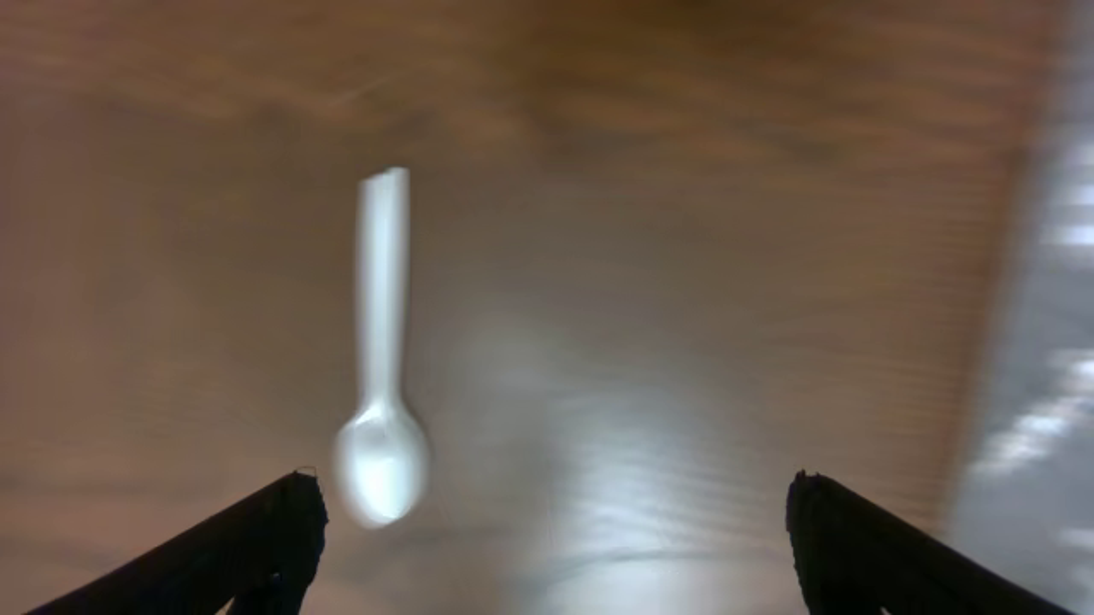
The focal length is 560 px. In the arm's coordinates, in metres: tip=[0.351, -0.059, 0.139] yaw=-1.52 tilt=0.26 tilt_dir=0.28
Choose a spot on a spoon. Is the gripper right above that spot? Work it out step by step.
Spoon: at (382, 455)
Going straight down, the gripper lands at: (570, 318)
Gap right in the picture ≈ -0.086 m
Gap up in the picture ≈ -0.067 m
Picture right, in the arm's axes = (cos(yaw), sin(yaw)) = (cos(-1.52), sin(-1.52)) = (0.051, -0.999)
Picture up, in the arm's axes = (-sin(yaw), cos(yaw)) = (0.999, 0.051)
Move = gap right × picture right + gap up × picture up = -0.086 × (0.051, -0.999) + (-0.067) × (0.999, 0.051) = (-0.071, 0.082) m
Target = tip + move = (0.351, -0.059) + (-0.071, 0.082) = (0.280, 0.023) m
Distance to move = √((-0.071)² + 0.082²) = 0.108 m
Lined up (within 0.02 m)? 0.108 ≥ 0.02, so no
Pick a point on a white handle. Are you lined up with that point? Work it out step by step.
White handle: at (382, 214)
Going straight down, the gripper lands at: (570, 318)
Gap right in the picture ≈ -0.081 m
Gap up in the picture ≈ 0.044 m
Picture right, in the arm's axes = (cos(yaw), sin(yaw)) = (cos(-1.52), sin(-1.52)) = (0.051, -0.999)
Picture up, in the arm's axes = (-sin(yaw), cos(yaw)) = (0.999, 0.051)
Move = gap right × picture right + gap up × picture up = -0.081 × (0.051, -0.999) + 0.044 × (0.999, 0.051) = (0.040, 0.083) m
Target = tip + move = (0.351, -0.059) + (0.040, 0.083) = (0.391, 0.024) m
Distance to move = √(0.040² + 0.083²) = 0.092 m
Lined up (within 0.02 m)? 0.092 ≥ 0.02, so no
